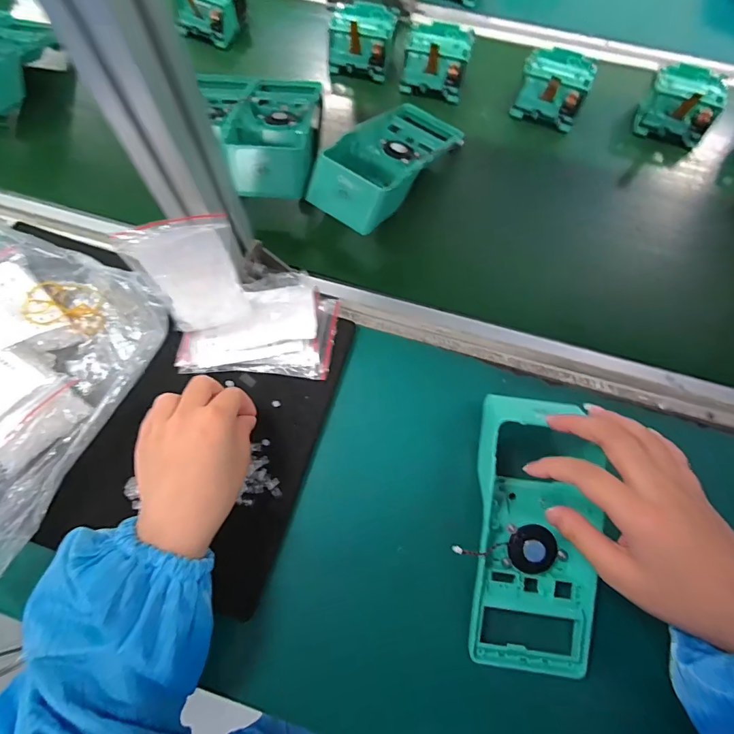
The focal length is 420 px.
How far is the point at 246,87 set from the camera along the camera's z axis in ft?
1.572

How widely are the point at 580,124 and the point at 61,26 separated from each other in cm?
50.4

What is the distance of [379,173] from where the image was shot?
1.457 ft

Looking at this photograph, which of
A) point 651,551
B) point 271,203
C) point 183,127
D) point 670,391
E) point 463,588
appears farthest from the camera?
point 271,203

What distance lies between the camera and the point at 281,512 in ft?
1.078

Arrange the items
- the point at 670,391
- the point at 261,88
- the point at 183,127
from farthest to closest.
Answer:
the point at 261,88 → the point at 670,391 → the point at 183,127

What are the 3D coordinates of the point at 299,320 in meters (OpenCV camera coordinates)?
(-0.059, -0.041, 0.369)

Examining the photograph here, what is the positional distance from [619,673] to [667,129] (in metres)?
0.548

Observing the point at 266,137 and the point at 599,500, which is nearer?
the point at 599,500

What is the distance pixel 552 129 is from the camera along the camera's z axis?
496 millimetres

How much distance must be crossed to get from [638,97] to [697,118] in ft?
0.218

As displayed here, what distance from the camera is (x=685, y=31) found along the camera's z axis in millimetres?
670

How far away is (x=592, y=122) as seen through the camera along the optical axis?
488 millimetres

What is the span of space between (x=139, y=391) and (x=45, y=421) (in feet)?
0.223

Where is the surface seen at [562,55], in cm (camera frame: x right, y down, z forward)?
(22.9, -36.4, 49.2)

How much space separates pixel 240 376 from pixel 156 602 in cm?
17.9

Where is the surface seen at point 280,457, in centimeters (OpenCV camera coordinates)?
(-7.0, 7.3, 34.0)

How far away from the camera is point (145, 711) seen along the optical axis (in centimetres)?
24.2

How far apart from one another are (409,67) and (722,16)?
519mm

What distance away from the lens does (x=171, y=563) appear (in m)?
0.244

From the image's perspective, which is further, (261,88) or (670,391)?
(261,88)

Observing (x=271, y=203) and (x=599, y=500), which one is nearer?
(x=599, y=500)

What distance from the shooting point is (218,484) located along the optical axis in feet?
0.897
